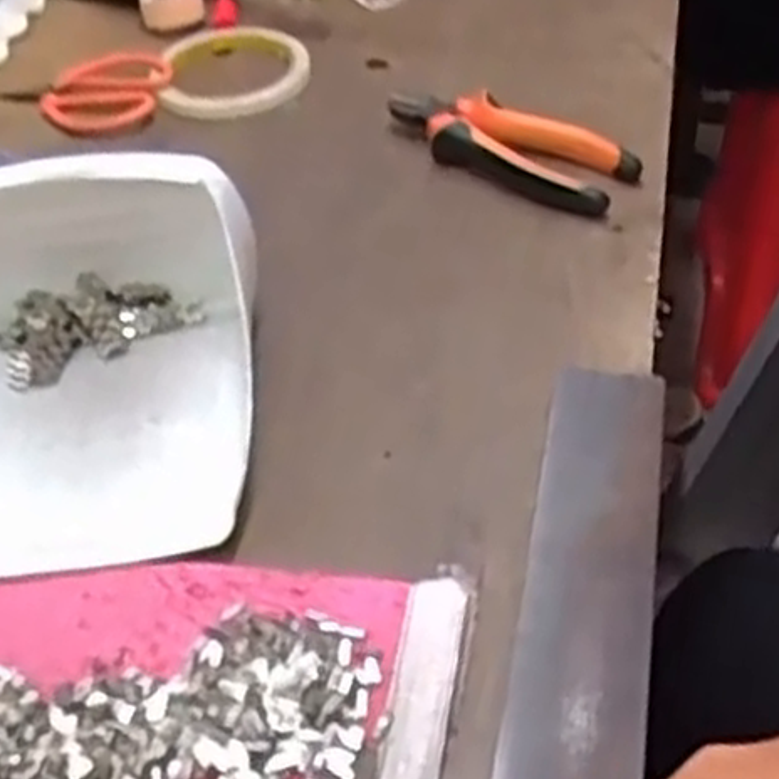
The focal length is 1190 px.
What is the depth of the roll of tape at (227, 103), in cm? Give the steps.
Edges: (158, 94), (311, 70)
Physical size across the line of sight ≈ 9.8 cm
Apparent size = √((311 − 158)² + (94 − 70)²) = 155 px
Depth = focal length × physical size / apparent size = 1190 × 9.8 / 155 = 75.2 cm
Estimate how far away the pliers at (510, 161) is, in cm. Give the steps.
Edges: (388, 101), (637, 184)
Physical size across the line of sight ≈ 14.7 cm
Apparent size = √((637 − 388)² + (184 − 101)²) = 262 px
Depth = focal length × physical size / apparent size = 1190 × 14.7 / 262 = 66.8 cm
